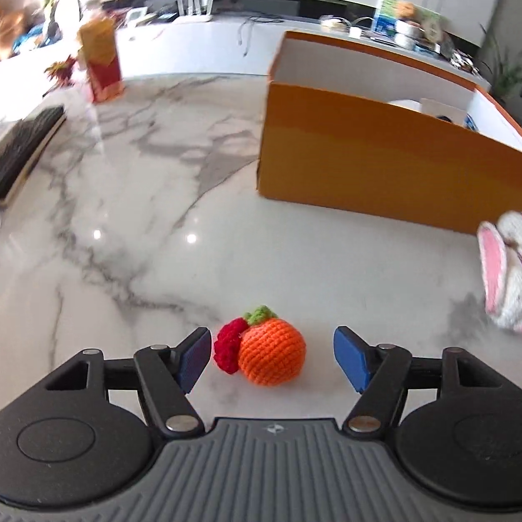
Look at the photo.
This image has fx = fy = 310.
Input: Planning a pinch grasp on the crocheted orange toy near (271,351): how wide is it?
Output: 52 mm
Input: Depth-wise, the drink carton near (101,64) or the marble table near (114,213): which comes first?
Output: The marble table
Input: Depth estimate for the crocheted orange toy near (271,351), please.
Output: 165 mm
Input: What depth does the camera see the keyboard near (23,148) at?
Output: 277 mm
